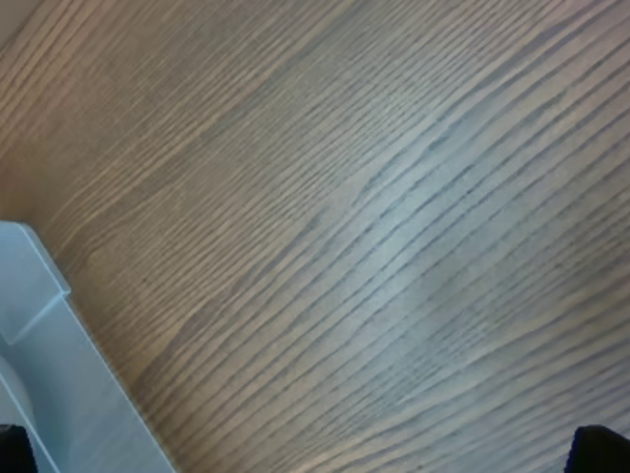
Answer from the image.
<question>When you look at this picture and think about how far things are from the camera, which would you say is nearer, pixel <582, 92> or pixel <279, 239>?</question>
<answer>The closer one is pixel <582, 92>.</answer>
<question>Depth ordering question: pixel <102, 394> in front of pixel <367, 291> relative to the camera? Return a boolean.</question>
<answer>false</answer>
<question>How far off is pixel <385, 399> from whoever took this picture, in cm?</question>
<answer>Looks like 33.4 cm.</answer>
<question>How far back from the lens is pixel <293, 127>, in cm?</question>
<answer>Looks like 34.7 cm.</answer>
<question>Estimate the camera's range to pixel <163, 352>. I need it in cm.</question>
<answer>38.0 cm or so.</answer>
<question>I need the actual distance from pixel <367, 291> to pixel <163, 352>, not the on-screen one. I need it in cm.</question>
<answer>15.0 cm or so.</answer>
